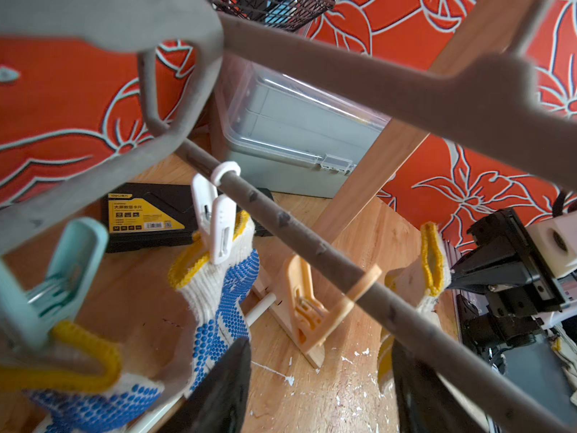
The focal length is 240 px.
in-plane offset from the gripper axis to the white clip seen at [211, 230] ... left: 7.1 cm, up: 0.5 cm
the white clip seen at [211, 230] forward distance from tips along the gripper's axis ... 7.4 cm
